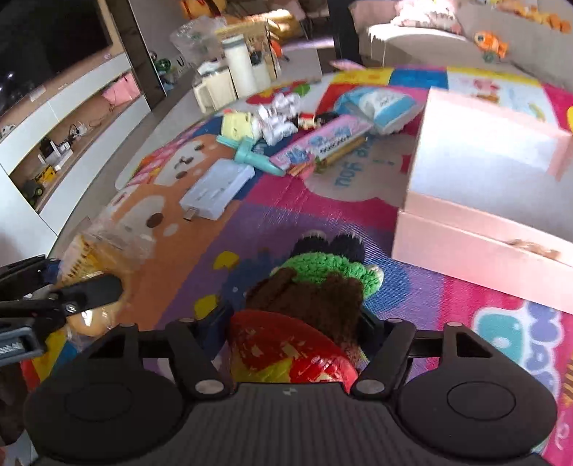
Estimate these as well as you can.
**Nearer to camera: the bun at (100,244), or the crocheted doll at (315,288)?**
The nearer one is the crocheted doll.

**If I'm looking through this camera, how far away is the open pink box at (469,244)?**
It's roughly 13.9 centimeters from the lens.

**Depth to the spot at (237,191), please.**
Estimated at 27.2 centimeters.

**The spot at (247,251) and the spot at (404,158): how much farther off is the second one?**
The spot at (404,158) is 3.7 centimeters farther back.

